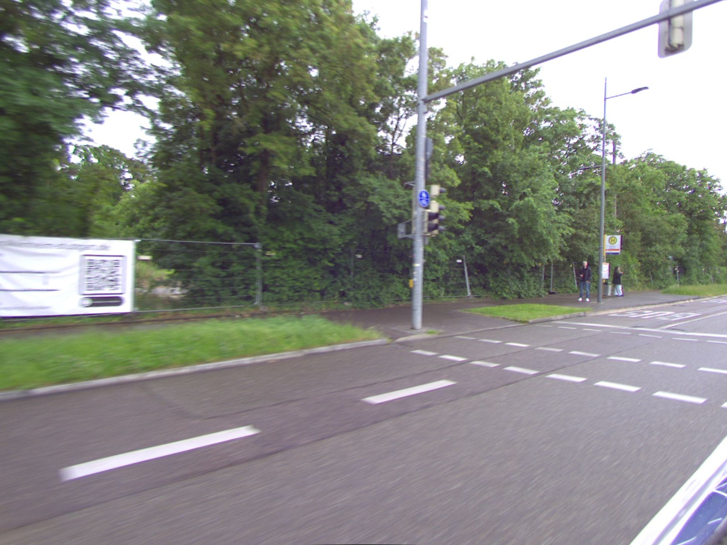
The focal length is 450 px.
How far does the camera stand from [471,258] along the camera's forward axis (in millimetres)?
20646

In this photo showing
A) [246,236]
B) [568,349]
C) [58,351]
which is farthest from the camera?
[246,236]

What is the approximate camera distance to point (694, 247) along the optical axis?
42854 mm

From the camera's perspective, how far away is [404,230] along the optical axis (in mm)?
12479

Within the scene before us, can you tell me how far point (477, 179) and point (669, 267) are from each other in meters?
26.5

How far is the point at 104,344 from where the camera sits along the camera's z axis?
7.18m

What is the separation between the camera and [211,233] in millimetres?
13834

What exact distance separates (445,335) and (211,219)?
723cm

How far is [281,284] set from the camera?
1436 centimetres

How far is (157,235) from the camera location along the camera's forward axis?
13470 millimetres

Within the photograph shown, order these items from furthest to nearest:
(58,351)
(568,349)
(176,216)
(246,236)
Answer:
(246,236), (176,216), (568,349), (58,351)

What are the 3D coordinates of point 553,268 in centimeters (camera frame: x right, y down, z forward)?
(1137, -24, 2697)

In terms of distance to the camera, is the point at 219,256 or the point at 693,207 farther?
the point at 693,207

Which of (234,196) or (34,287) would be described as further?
(234,196)

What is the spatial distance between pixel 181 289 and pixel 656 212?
4043cm

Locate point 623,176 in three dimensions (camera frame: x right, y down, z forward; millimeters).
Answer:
(19033, -6773, 32947)

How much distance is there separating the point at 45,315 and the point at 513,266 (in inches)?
746

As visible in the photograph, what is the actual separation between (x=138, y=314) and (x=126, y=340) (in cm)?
417

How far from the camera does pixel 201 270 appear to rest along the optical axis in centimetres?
1300

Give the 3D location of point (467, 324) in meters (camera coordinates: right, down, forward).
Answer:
(2.90, 1.38, 12.59)

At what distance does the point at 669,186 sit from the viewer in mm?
46138

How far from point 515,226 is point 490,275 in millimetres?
2754

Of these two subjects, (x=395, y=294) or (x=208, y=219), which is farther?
(x=395, y=294)
